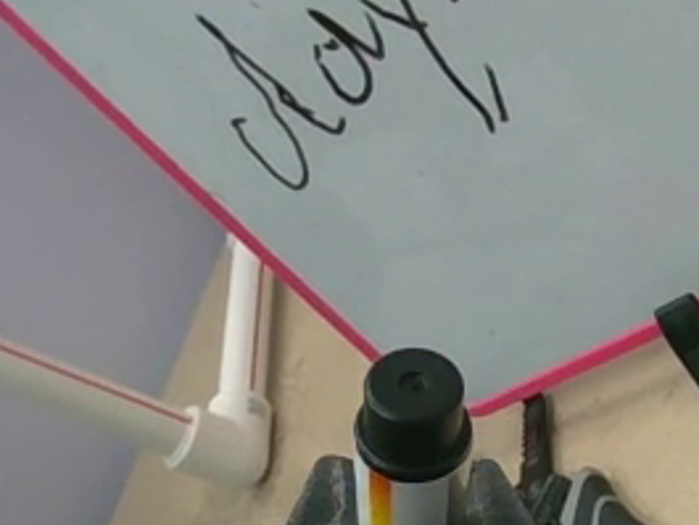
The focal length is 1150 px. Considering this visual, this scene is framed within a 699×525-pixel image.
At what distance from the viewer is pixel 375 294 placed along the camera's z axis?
0.384 meters

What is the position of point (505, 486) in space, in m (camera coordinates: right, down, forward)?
(0.018, 0.025, 0.126)

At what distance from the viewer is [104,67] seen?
37.9 centimetres

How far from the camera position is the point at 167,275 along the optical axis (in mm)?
822

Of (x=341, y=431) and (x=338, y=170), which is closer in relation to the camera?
(x=338, y=170)

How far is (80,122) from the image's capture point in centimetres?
80.0

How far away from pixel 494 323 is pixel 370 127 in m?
0.075

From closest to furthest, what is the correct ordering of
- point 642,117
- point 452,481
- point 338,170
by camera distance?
point 452,481 → point 642,117 → point 338,170

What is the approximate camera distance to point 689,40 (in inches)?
10.60

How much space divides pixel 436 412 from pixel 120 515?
711 mm

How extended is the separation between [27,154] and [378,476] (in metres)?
0.721

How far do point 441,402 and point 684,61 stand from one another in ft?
0.646

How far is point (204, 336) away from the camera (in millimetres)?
784

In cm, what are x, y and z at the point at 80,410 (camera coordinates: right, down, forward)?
(-12.5, 7.0, 54.2)

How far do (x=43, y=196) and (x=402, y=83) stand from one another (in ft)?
1.696

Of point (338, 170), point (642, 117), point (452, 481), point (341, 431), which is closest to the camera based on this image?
point (452, 481)

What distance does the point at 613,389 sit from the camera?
37.4 cm

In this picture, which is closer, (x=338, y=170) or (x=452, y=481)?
(x=452, y=481)

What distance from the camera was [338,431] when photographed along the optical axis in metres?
0.539

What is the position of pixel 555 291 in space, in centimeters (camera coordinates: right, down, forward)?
(6.2, 0.9, 34.3)

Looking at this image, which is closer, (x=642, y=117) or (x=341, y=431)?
(x=642, y=117)

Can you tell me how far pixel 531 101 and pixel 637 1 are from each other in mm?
43

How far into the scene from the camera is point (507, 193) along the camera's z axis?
1.077 feet
